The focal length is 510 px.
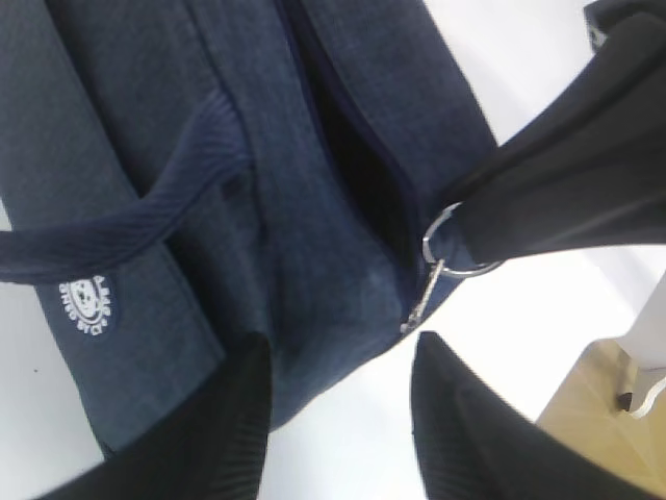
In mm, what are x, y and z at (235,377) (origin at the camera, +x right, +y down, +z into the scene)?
(-18, 27, 95)

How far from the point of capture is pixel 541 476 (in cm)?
6.6

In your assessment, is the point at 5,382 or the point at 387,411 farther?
the point at 387,411

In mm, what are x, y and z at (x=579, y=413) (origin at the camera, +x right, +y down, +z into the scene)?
(592, 433, 1245)

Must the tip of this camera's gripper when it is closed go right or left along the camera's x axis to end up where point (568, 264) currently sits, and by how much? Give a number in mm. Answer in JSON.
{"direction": "right", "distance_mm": 207}

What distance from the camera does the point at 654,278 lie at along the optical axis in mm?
509

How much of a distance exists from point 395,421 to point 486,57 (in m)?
0.37

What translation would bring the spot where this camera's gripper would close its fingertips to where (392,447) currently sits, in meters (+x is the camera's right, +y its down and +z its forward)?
(0.034, 0.098, 0.202)

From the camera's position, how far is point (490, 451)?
7.3 centimetres

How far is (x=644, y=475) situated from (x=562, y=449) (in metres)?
1.50

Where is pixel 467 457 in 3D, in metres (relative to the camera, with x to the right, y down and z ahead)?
(0.020, 0.034, 0.079)

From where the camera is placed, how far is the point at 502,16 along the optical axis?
0.56 metres

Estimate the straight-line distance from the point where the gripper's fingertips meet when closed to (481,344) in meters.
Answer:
0.29

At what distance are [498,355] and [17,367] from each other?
12.23 inches

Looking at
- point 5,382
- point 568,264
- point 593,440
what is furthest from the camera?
point 593,440

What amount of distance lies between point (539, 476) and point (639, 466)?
1494 millimetres

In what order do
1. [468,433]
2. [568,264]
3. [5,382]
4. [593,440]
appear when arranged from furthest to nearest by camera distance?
[593,440] → [568,264] → [5,382] → [468,433]

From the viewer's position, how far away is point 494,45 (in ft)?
1.76

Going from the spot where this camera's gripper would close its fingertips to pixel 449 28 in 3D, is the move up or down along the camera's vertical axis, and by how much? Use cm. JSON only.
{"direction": "up", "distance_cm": 23.7}

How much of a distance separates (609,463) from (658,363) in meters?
0.28

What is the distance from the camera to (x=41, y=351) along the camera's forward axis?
0.25 m

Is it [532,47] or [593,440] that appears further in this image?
[593,440]

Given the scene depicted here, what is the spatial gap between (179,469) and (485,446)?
0.04 meters

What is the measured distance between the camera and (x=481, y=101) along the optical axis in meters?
0.49

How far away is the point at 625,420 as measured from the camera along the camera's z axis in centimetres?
129.9

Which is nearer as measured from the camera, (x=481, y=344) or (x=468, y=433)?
(x=468, y=433)

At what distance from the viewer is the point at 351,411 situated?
12.48 inches
